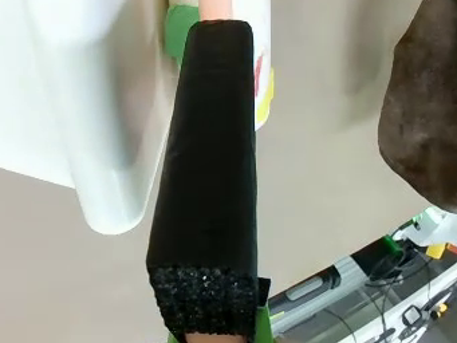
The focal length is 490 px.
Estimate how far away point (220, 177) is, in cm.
9.5
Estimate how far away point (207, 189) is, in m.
0.093
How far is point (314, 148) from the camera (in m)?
0.380
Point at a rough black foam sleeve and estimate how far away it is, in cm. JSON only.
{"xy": [201, 252], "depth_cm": 8.3}
